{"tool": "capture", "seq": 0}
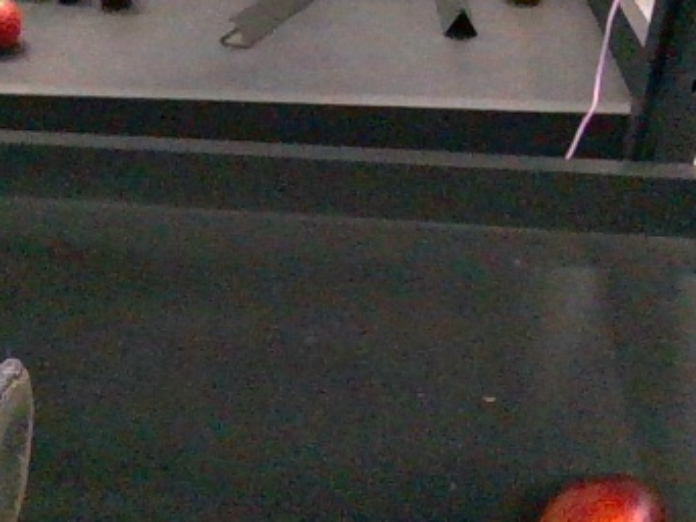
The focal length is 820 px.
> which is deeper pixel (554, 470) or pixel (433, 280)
Of pixel (554, 470) and pixel (433, 280), the one farther from the camera is pixel (433, 280).
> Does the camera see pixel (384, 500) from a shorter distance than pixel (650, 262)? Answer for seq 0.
Yes
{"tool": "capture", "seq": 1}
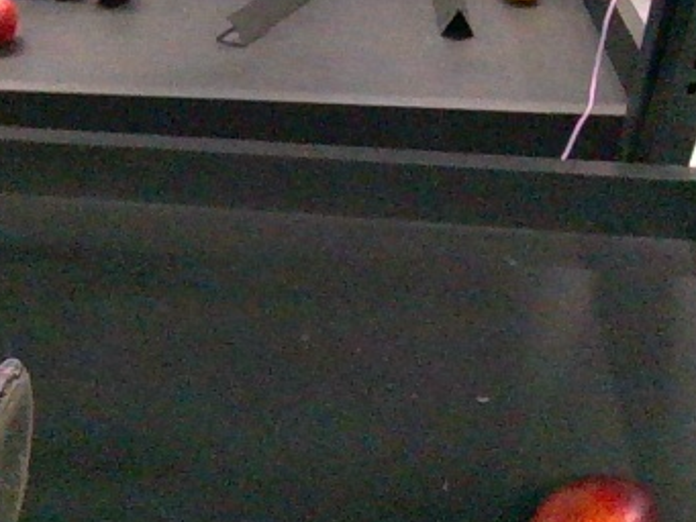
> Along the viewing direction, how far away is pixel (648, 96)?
The distance between the lens and pixel (648, 96) is 783 mm.
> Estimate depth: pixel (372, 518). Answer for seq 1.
The distance from the camera to pixel (372, 518) is 545 mm.
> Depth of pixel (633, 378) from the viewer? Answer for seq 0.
The distance from the camera to pixel (633, 378) is 662 mm.
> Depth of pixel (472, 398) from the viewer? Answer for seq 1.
The depth of pixel (472, 398) is 639 mm.
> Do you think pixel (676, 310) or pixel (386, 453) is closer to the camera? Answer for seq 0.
Comparing pixel (676, 310) with pixel (386, 453), the nearer to the camera is pixel (386, 453).
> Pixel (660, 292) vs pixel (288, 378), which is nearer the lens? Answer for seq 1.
Of pixel (288, 378) and pixel (660, 292), the one nearer the lens is pixel (288, 378).
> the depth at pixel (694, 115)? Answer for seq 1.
The camera is separated from pixel (694, 115) by 769 mm.
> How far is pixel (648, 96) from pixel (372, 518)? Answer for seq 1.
The distance separating pixel (648, 96) and pixel (372, 518) is roughly 486 mm.
